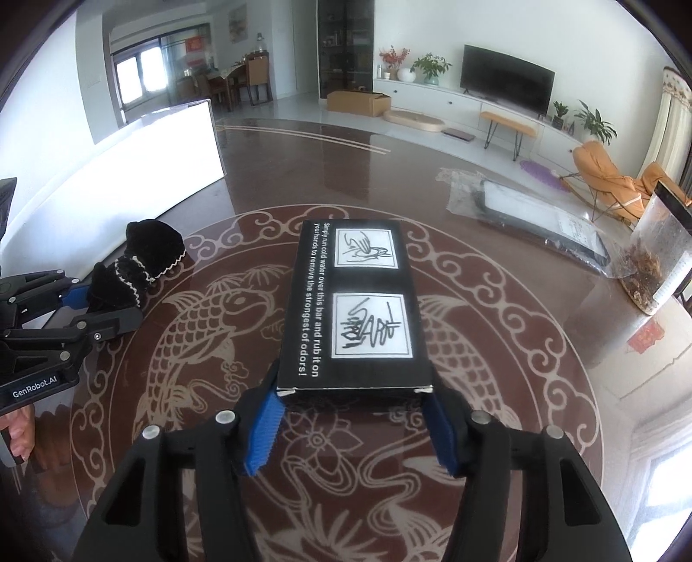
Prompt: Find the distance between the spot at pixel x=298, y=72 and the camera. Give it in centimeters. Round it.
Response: About 307 centimeters.

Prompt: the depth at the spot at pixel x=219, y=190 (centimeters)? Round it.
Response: 25 centimeters, roughly.

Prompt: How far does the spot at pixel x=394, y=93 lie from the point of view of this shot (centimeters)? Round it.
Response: About 214 centimeters.

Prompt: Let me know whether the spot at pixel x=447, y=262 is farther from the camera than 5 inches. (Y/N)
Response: Y

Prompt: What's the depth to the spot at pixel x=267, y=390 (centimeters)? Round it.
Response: The camera is 9 centimeters from the spot at pixel x=267, y=390.

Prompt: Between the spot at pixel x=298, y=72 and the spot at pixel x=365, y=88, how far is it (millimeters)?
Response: That's roughly 1767 millimeters.

